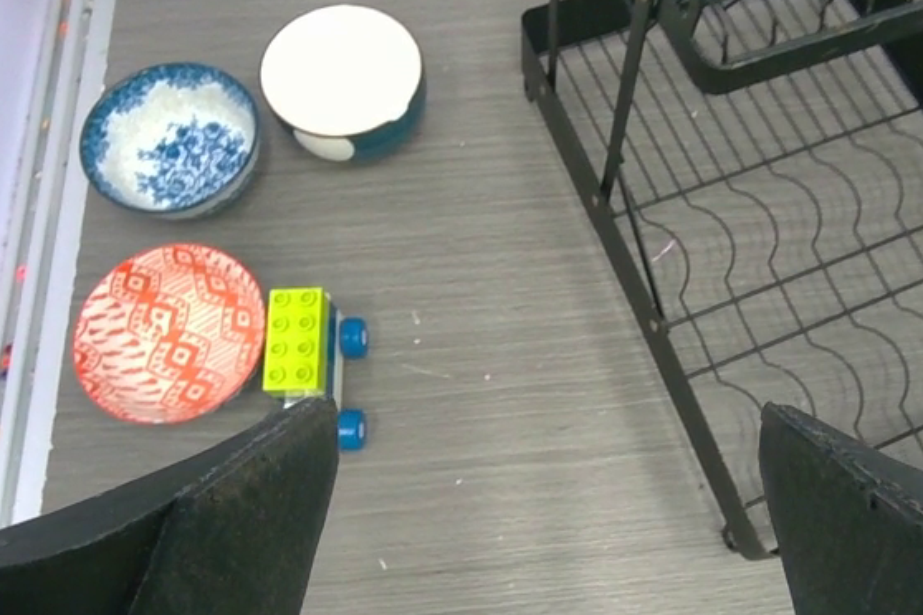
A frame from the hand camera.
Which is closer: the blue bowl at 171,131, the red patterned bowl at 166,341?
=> red patterned bowl
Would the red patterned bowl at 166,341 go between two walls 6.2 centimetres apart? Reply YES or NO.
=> NO
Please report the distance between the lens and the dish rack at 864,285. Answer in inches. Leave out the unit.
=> 20.1
